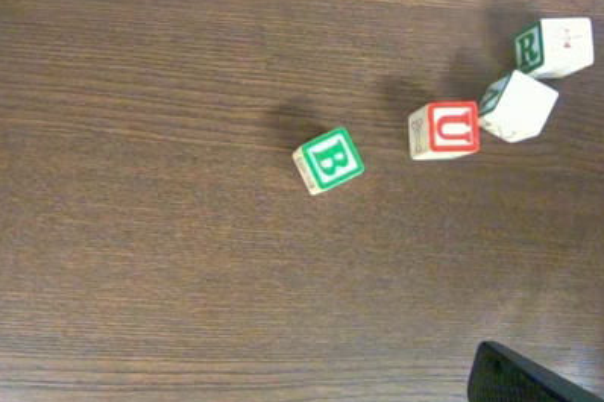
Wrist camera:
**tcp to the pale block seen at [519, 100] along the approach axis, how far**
8.8 in

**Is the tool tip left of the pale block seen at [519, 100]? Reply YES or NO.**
YES

